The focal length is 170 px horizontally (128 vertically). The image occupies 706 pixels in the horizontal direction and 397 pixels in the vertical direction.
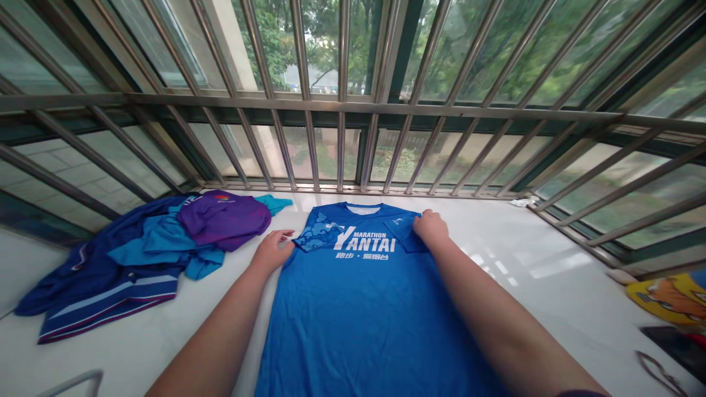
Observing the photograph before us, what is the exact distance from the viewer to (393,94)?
50.0 centimetres

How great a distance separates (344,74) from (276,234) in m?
0.577

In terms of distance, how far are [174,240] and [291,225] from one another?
1.482ft

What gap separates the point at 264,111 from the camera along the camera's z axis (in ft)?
1.777

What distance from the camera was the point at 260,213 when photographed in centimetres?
57.0

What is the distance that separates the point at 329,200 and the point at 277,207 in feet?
0.814

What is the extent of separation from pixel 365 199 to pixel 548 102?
710mm

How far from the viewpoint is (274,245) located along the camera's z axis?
438mm

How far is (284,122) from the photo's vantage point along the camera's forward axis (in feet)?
2.006

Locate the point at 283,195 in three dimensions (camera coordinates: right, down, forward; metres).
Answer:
(-0.280, 0.016, 0.747)

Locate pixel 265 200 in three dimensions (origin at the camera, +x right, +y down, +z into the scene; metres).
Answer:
(-0.315, 0.035, 0.657)

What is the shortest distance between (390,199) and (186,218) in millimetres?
681

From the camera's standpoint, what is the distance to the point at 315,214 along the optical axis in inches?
24.97

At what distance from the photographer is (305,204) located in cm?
84.2

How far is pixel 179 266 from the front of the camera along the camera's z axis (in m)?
0.438

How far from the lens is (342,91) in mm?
455

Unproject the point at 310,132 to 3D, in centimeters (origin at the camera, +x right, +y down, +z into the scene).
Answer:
(-12.0, -25.5, 54.9)
